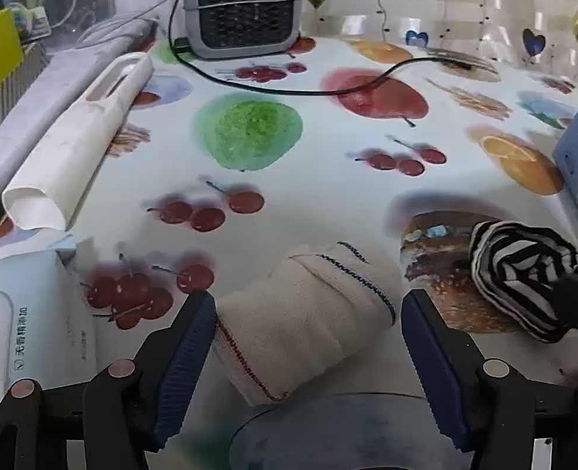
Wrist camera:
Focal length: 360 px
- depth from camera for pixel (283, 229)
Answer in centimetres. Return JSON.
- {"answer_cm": 20.1}
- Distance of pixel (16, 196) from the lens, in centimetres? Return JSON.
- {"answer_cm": 17.0}
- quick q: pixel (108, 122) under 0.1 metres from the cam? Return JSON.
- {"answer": false}
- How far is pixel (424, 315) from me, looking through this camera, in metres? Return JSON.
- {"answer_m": 0.096}
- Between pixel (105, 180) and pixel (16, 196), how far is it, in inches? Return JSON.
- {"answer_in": 2.6}
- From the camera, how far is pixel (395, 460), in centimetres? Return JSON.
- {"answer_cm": 12.4}
